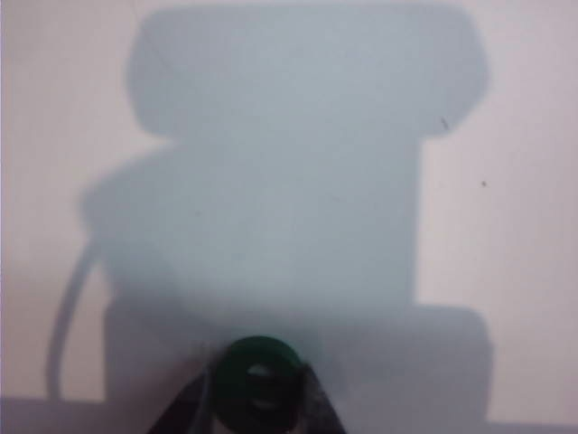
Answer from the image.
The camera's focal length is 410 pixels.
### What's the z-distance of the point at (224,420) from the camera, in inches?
Roughly 3.7 in

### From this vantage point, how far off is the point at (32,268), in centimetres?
Roughly 10.0 cm

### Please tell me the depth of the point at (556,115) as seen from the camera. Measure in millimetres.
Roughly 88 mm

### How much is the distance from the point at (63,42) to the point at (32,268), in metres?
Roughly 0.053 m

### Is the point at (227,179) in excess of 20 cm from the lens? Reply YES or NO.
NO

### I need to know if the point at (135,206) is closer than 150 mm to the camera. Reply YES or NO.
YES

